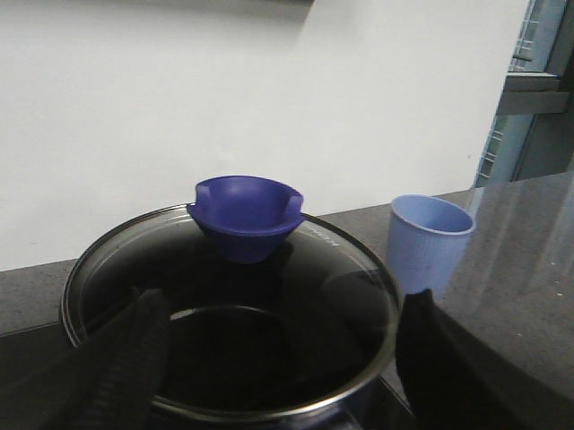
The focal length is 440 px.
[INFO] finger-to-pale blue ribbed cup gap: 34 cm
